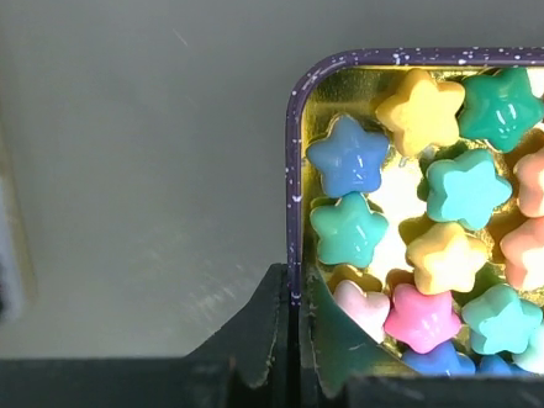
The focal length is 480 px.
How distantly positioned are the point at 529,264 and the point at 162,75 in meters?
0.150

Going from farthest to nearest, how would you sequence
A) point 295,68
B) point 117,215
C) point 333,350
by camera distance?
point 117,215, point 295,68, point 333,350

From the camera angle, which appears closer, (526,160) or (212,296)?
(526,160)

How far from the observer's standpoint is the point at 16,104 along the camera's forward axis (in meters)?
0.203

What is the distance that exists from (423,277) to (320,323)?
6.8 cm

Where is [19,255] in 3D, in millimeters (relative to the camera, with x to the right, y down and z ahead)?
(-112, 23, 217)

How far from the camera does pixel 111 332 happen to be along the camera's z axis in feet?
0.724

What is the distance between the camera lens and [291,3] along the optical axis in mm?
183

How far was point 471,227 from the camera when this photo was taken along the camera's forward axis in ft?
0.487

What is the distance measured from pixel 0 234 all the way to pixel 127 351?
0.245ft

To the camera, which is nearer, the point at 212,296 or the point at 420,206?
the point at 420,206

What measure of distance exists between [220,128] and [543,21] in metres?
0.128

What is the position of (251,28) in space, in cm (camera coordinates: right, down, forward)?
(-0.8, -6.7, 18.6)

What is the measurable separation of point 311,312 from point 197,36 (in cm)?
12.9

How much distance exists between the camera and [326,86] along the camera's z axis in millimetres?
142

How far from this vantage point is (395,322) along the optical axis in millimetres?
156

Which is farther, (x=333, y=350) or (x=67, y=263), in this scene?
(x=67, y=263)

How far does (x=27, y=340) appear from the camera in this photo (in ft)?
0.743

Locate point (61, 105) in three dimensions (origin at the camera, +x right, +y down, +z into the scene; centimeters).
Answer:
(-8.6, -4.0, 20.1)

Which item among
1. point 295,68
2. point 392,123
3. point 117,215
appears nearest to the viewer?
point 392,123

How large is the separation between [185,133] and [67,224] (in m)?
0.067

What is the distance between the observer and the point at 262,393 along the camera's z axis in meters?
0.042

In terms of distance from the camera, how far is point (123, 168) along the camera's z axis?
204 mm
